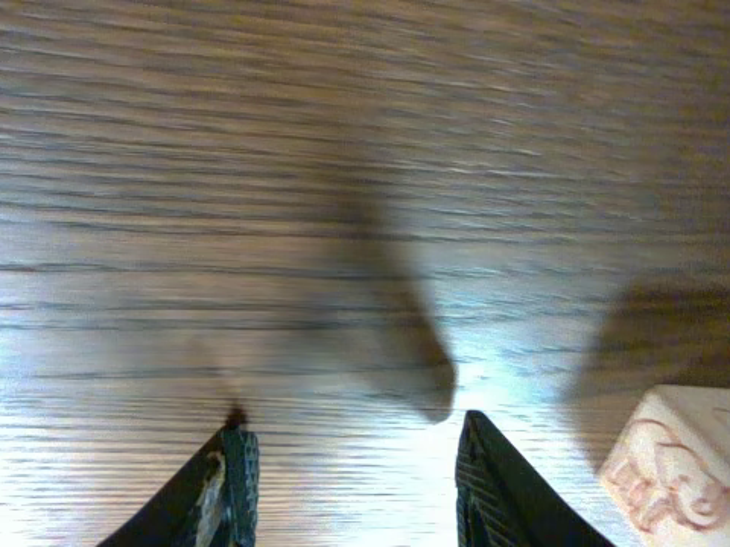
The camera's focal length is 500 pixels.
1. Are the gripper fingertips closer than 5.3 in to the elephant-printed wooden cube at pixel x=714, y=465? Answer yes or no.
Yes
